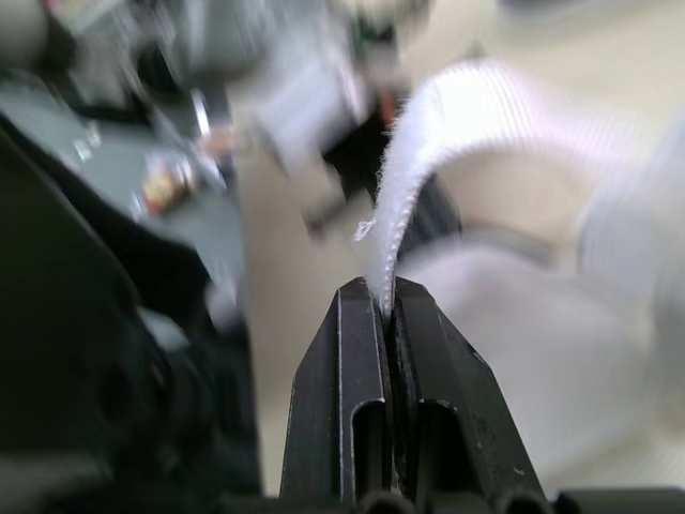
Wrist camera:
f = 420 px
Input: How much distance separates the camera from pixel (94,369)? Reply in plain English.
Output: Looks like 8.9 inches.
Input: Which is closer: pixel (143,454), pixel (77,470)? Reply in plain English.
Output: Pixel (77,470) is closest.
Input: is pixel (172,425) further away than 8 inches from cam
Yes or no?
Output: yes
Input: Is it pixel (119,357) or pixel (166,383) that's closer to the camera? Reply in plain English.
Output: Going with pixel (119,357).
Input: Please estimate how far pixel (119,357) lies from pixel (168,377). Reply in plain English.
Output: They're about 3.1 inches apart.
